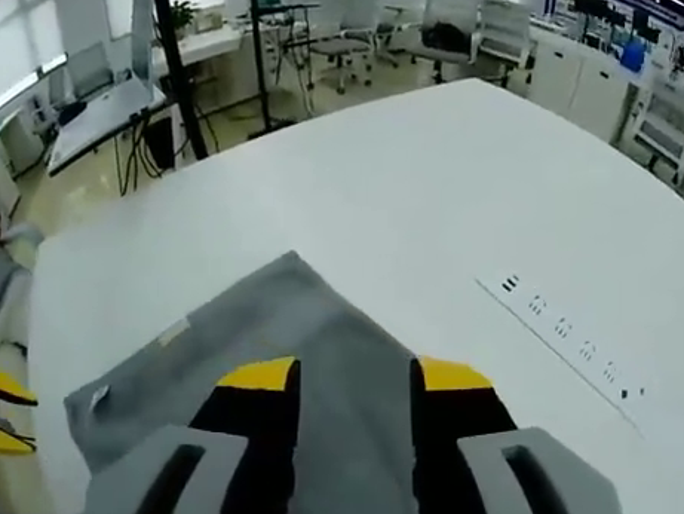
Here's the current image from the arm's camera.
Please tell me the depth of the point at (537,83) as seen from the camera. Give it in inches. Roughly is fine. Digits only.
75
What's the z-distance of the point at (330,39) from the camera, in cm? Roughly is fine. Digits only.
249
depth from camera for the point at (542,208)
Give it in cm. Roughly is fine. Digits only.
40
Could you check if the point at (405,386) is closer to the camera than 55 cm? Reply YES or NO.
YES.
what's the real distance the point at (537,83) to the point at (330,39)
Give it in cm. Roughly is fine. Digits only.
197
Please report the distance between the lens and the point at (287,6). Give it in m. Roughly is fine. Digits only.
1.19
